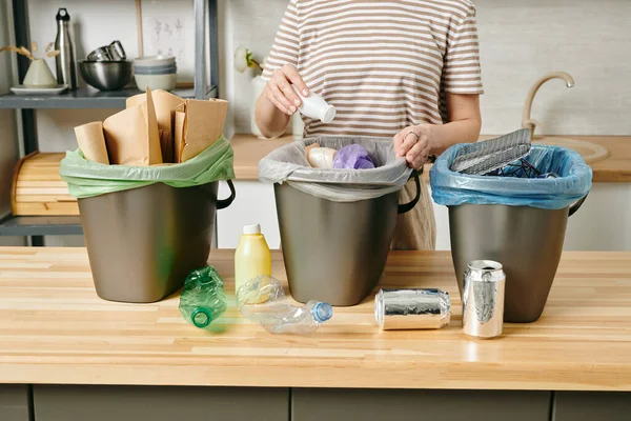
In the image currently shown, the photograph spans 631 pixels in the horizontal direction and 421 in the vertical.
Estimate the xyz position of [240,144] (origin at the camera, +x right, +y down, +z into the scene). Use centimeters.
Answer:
(-27, -24, 278)

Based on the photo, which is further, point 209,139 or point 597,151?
point 597,151

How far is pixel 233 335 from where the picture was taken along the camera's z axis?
1.15 metres

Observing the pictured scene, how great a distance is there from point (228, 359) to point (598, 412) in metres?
0.53

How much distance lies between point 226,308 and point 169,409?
205 millimetres

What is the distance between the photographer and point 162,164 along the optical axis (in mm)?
1224

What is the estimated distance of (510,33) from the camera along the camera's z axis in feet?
9.39

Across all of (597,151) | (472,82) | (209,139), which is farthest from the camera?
(597,151)

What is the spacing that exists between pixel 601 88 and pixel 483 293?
81.2 inches

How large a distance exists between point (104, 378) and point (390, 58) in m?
0.89

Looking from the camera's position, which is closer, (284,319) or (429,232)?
(284,319)

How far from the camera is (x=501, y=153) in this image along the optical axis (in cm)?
121

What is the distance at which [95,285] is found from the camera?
131 centimetres

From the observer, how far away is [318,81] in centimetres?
164

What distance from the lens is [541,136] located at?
292 cm

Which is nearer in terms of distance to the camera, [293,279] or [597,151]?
[293,279]

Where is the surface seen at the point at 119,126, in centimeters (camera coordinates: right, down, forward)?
(-32, -14, 124)

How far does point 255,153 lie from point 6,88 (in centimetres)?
99

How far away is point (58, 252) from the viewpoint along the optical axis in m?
1.54

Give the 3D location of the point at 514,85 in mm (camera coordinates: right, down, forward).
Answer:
(755, -472, 2906)

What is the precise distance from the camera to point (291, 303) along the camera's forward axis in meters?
1.27

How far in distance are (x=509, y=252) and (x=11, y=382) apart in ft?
2.45

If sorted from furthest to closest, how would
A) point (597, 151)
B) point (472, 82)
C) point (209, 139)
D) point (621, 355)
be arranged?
point (597, 151) > point (472, 82) > point (209, 139) > point (621, 355)
